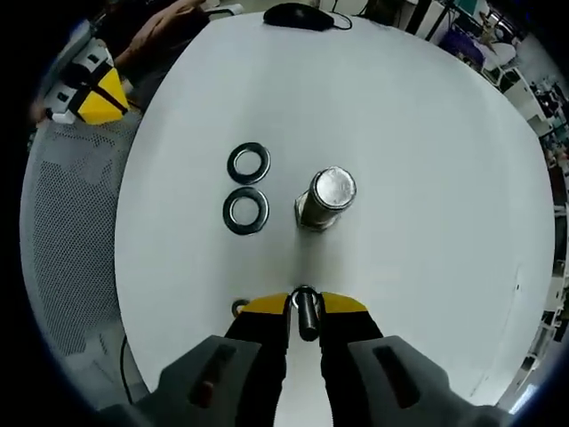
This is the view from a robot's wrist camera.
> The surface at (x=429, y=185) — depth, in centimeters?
The depth of the surface at (x=429, y=185) is 14.5 centimeters.
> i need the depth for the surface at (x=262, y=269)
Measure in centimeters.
The range from the camera to the surface at (x=262, y=269) is 13.3 centimeters.
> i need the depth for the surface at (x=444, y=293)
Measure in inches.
The surface at (x=444, y=293) is at a depth of 5.1 inches.
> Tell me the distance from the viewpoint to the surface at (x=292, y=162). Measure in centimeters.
From where the picture was taken, the surface at (x=292, y=162) is about 14.5 centimeters away.
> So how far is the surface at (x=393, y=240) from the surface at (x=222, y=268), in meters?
As the crow flies, the surface at (x=393, y=240) to the surface at (x=222, y=268) is 0.137 meters.
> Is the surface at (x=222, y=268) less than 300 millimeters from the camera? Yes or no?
yes
